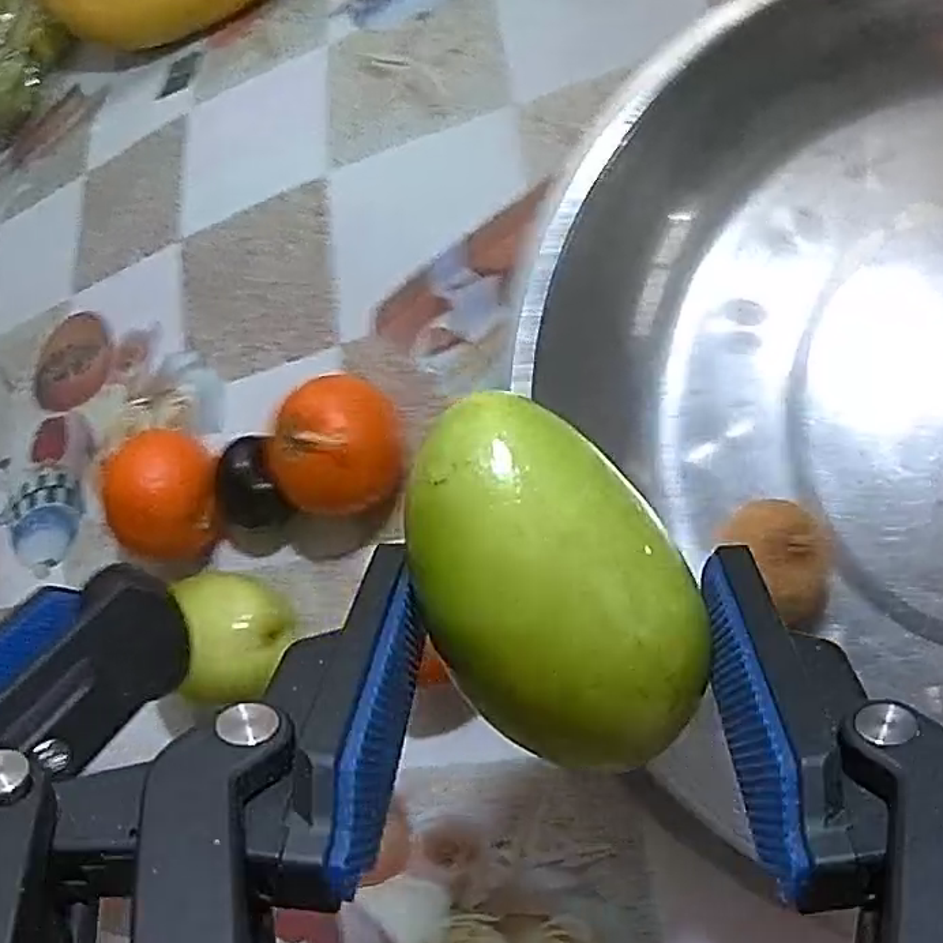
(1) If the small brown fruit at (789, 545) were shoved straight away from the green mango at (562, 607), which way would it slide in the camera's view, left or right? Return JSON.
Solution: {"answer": "right"}
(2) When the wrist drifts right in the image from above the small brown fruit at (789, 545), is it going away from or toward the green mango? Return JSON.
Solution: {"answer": "away from"}
